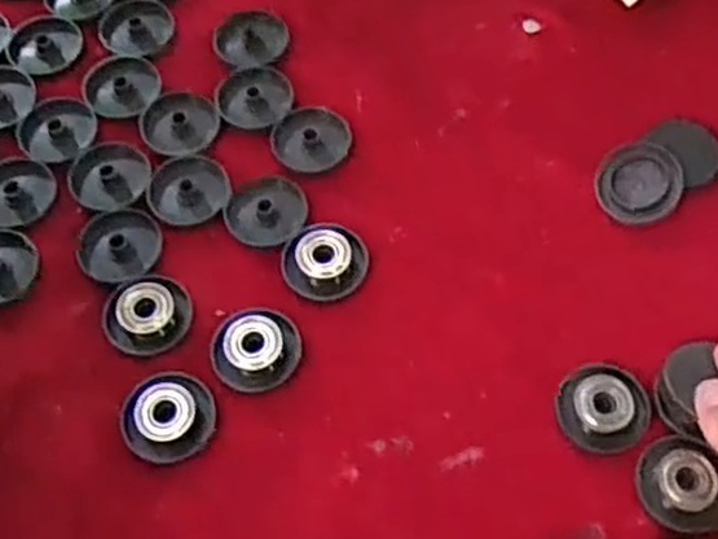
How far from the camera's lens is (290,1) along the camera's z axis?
0.444 metres

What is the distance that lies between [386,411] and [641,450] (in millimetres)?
92

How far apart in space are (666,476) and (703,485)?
1.2 centimetres

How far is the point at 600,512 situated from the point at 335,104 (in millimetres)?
201

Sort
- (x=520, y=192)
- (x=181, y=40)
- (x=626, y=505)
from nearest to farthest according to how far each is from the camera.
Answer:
(x=626, y=505) < (x=520, y=192) < (x=181, y=40)

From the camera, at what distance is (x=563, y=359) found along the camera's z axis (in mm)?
357

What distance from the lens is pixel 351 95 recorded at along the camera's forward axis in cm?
41.7

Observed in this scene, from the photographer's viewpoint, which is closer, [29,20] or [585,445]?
[585,445]

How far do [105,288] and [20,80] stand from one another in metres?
0.118

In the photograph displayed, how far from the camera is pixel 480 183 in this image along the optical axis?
1.294 feet

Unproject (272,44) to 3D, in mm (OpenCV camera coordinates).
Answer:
(-39, -102, 431)

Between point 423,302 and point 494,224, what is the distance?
0.150 feet

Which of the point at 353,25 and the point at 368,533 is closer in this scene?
the point at 368,533

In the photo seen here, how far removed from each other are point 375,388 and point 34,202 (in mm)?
163

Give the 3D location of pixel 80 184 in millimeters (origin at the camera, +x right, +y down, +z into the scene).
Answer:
(-116, -35, 398)

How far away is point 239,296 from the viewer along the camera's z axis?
370mm

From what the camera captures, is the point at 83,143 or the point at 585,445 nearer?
the point at 585,445

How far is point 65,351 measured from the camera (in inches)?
14.21

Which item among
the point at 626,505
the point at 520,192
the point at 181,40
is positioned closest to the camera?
the point at 626,505

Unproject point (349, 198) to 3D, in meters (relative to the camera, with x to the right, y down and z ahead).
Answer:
(-0.004, -0.029, 0.390)

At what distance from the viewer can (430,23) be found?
0.439 metres

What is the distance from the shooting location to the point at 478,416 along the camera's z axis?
0.347m

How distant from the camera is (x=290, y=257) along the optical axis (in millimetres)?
372
